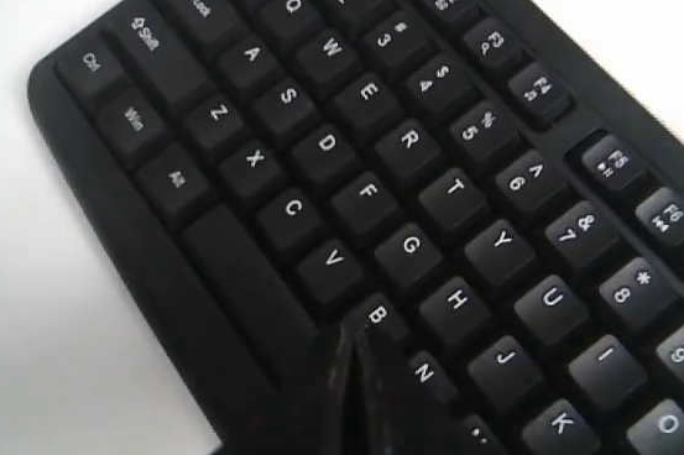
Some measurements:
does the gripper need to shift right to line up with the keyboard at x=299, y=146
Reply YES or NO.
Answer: NO
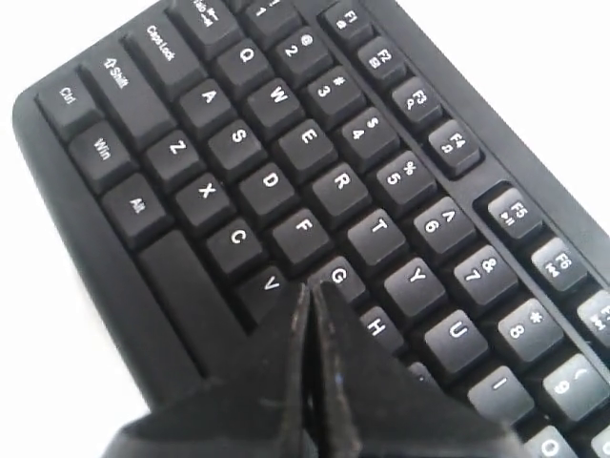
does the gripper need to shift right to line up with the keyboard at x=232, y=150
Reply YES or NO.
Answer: NO
